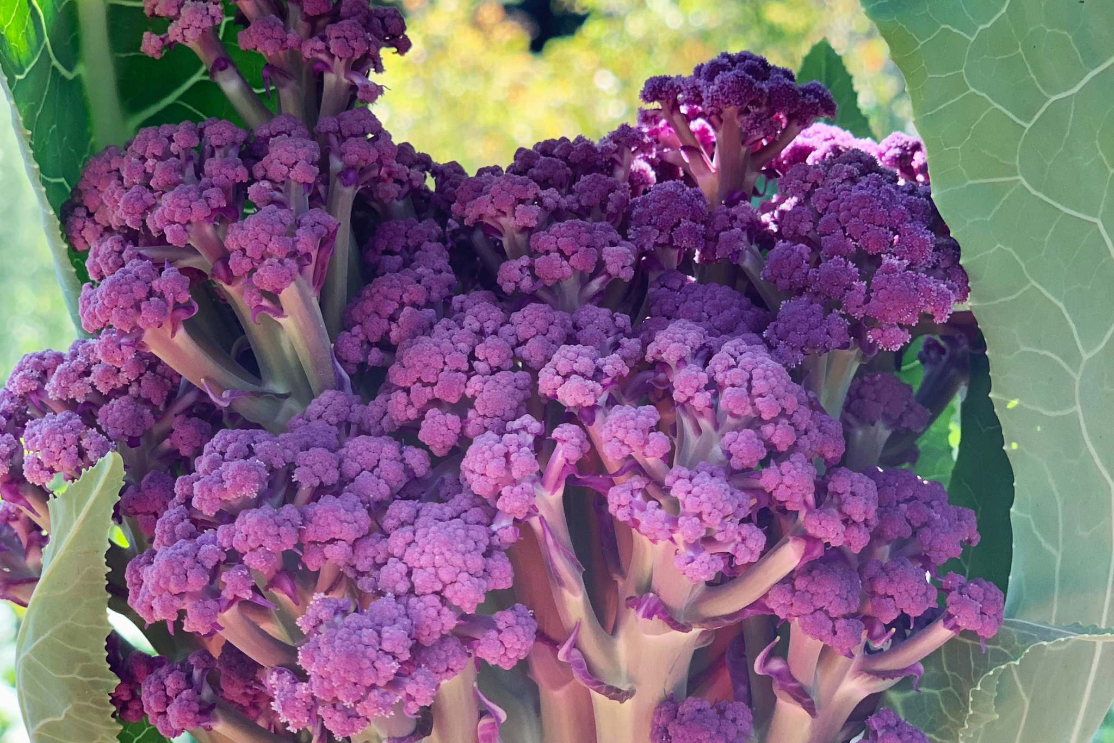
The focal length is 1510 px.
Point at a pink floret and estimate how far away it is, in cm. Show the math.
Location: (137, 299)
Opposite edges: (79, 307), (189, 291)
Apparent size = sqrt((189 - 79)^2 + (307 - 291)^2) = 111 px
Real size: about 1.9 cm
Distance from the camera = focal length * real size / apparent size = 1510 * 1.9 / 111 = 25.8 cm
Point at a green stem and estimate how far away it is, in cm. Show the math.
Location: (339, 258)
Opposite edges: (332, 336), (343, 186)
Apparent size = sqrt((343 - 332)^2 + (336 - 186)^2) = 150 px
Real size: about 2.9 cm
Distance from the camera = focal length * real size / apparent size = 1510 * 2.9 / 150 = 29.2 cm
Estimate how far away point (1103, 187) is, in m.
0.268
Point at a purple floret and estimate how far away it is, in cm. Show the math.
Location: (858, 254)
Opposite edges: (784, 174), (934, 321)
Apparent size = sqrt((934 - 784)^2 + (321 - 174)^2) = 210 px
Real size: about 3.8 cm
Distance from the camera = focal length * real size / apparent size = 1510 * 3.8 / 210 = 27.3 cm
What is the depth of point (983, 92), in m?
0.271
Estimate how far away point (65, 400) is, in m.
0.283
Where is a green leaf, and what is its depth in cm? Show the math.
Location: (984, 482)
Opposite edges: (975, 353), (1000, 587)
Apparent size = sqrt((1000 - 975)^2 + (587 - 353)^2) = 235 px
Real size: about 5.0 cm
Distance from the camera = focal length * real size / apparent size = 1510 * 5.0 / 235 = 32.1 cm
